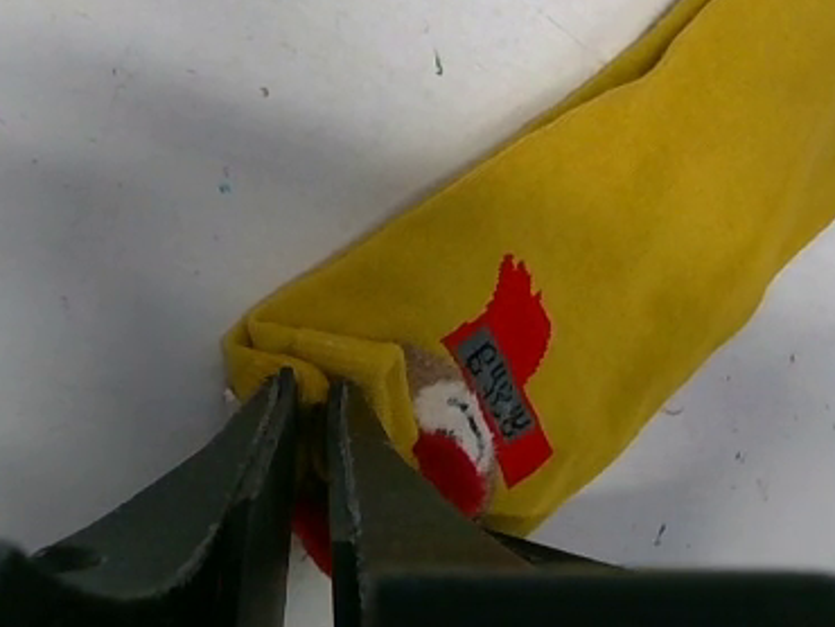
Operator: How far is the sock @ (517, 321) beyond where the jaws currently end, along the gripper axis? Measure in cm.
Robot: 2.5 centimetres
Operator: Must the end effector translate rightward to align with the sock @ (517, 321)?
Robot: yes
